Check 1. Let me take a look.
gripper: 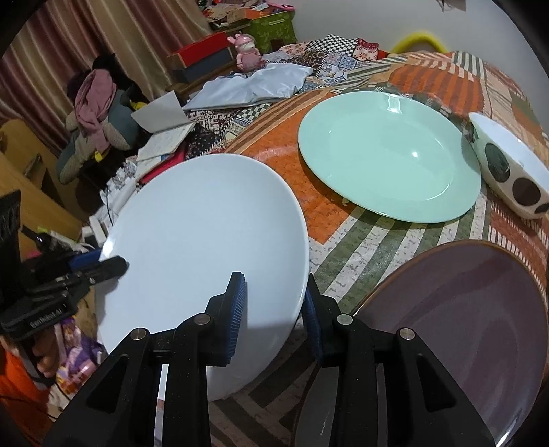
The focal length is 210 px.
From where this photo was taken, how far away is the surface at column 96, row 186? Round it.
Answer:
about 102 cm
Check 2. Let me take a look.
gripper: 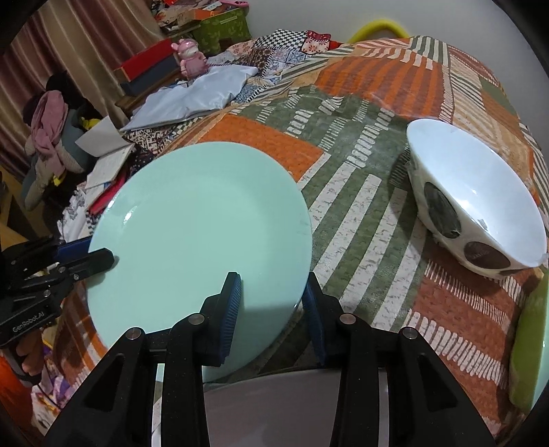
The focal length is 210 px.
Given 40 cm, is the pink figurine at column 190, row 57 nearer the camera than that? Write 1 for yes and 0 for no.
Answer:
0
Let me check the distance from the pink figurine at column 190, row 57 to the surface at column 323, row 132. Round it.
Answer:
about 87 cm
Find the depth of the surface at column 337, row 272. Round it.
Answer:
about 12 cm
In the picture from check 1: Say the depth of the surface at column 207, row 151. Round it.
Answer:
about 57 cm
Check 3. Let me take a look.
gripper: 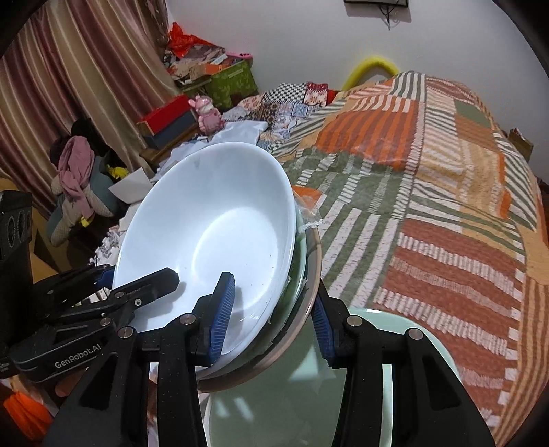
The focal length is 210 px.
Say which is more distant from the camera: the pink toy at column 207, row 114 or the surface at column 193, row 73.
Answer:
the surface at column 193, row 73
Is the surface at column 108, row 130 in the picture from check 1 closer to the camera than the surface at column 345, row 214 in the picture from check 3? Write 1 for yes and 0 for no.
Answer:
0
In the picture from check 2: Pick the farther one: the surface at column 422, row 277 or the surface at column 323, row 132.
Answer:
the surface at column 323, row 132
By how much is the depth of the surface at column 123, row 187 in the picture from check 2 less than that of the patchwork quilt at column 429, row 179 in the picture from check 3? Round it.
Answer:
8 cm
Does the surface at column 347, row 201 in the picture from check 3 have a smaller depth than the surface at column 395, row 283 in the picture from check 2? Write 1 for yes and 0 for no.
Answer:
0
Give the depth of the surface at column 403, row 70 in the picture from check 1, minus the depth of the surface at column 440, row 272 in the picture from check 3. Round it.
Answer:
9 cm
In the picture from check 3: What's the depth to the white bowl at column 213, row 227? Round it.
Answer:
about 17 cm
